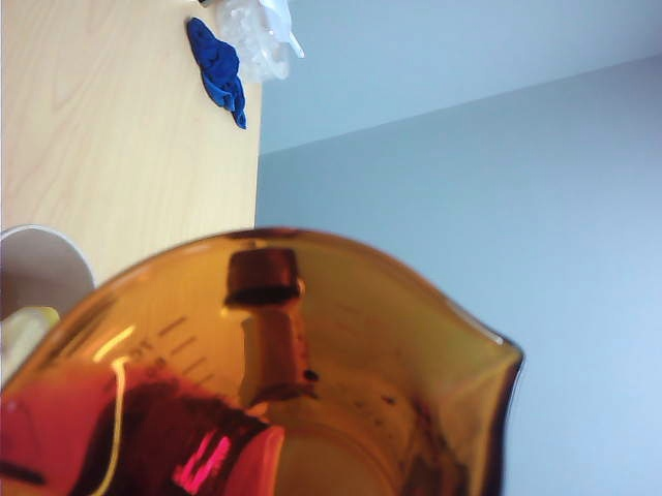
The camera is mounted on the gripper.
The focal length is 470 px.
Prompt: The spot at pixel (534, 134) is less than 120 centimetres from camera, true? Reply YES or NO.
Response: NO

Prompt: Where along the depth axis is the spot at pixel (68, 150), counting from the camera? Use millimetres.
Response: 416 millimetres

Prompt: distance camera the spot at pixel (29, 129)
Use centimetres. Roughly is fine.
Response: 38 centimetres

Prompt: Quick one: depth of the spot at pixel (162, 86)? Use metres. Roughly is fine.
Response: 0.59 metres

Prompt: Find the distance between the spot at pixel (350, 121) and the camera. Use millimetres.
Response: 2313 millimetres

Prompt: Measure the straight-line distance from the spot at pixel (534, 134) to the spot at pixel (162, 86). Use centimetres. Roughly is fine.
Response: 175 centimetres

